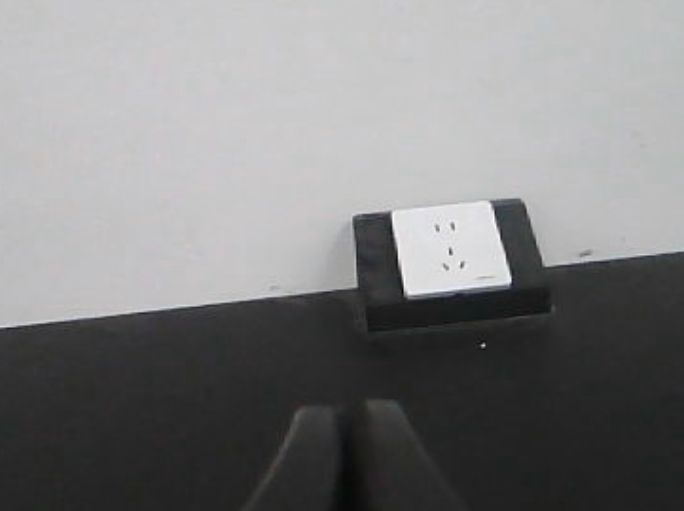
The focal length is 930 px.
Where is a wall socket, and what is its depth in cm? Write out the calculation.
Position in the image: (450, 245)
Edges: (399, 256), (500, 243)
Apparent size = √((500 − 399)² + (256 − 243)²) = 102 px
True size ≈ 8.4 cm
Depth = focal length × true size / apparent size = 930 × 8.4 / 102 = 76.6 cm
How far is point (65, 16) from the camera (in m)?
0.711
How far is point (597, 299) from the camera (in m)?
0.758
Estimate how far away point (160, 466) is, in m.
0.588
